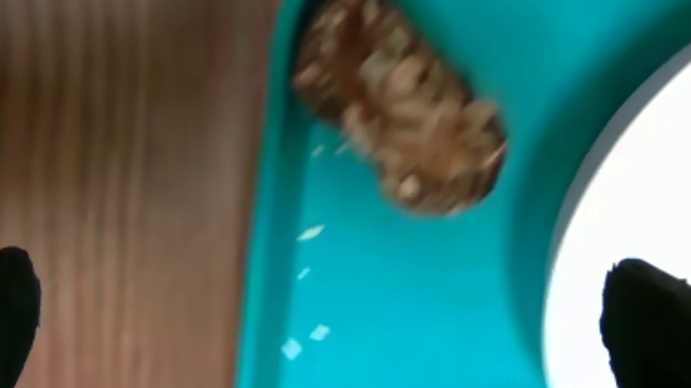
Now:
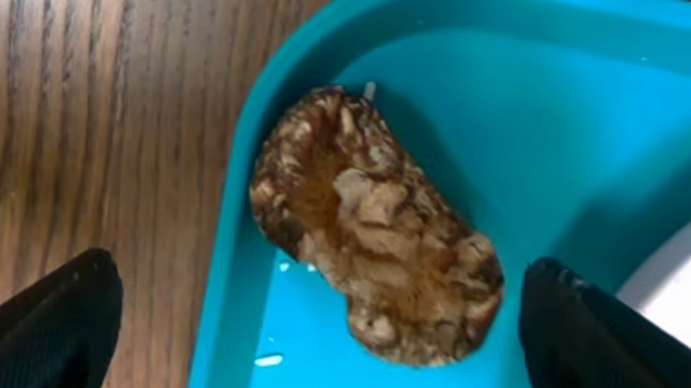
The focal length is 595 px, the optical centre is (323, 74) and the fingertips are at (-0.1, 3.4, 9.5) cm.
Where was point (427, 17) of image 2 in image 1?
out of view
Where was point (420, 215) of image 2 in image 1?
[435, 85]
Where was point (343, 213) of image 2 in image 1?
[373, 89]
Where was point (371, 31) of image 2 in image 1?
out of view
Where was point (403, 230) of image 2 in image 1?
[423, 98]
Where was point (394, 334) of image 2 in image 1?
[421, 189]
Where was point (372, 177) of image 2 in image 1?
[394, 57]
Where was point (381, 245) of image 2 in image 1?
[407, 112]
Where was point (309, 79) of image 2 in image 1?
out of view
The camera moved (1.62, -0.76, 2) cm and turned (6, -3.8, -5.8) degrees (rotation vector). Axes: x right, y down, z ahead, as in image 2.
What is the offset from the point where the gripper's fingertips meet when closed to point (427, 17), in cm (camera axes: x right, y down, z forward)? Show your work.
In image 1: out of view, so can't triangulate
Estimated depth ≈ 12.7 cm
Right of the camera = (x - centre x) * depth / focal length = (427 - 323) * 12.7 / 595 = 2.2 cm
Down from the camera = (y - centre y) * depth / focal length = (17 - 74) * 12.7 / 595 = -1.2 cm
Offset = (right, down, depth) - fingertips = (2.2, -1.2, 12.7) - (-0.1, 3.4, 9.5) = (2.3, -4.6, 3.2) cm
Between the fingers? no
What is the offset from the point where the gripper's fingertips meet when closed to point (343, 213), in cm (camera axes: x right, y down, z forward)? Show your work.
In image 1: (373, 89)
Lens distortion: small
Corrected for the turn = (373, 89) rotated by (-6, 3.8, 5.8) degrees = (409, 159)
Disparity in x = 409 - 343 = 66 px
Pixels from centre = 409 - 323 = 86 px
Depth = (focal length * move right - pixels from centre * move ahead) / disparity = (595 * 1.62 - 86 * 2) / 66 = (963.9 - 172) / 66 = 791.9 / 66 = 12.0 cm
Right of the camera = (x - centre x) * depth / focal length = (343 - 323) * 12.0 / 595 = 0.4 cm
Down from the camera = (y - centre y) * depth / focal length = (213 - 74) * 12.0 / 595 = 2.8 cm
Offset = (right, down, depth) - fingertips = (0.4, 2.8, 12.0) - (-0.1, 3.4, 9.5) = (0.5, -0.6, 2.5) cm
Between the fingers? no
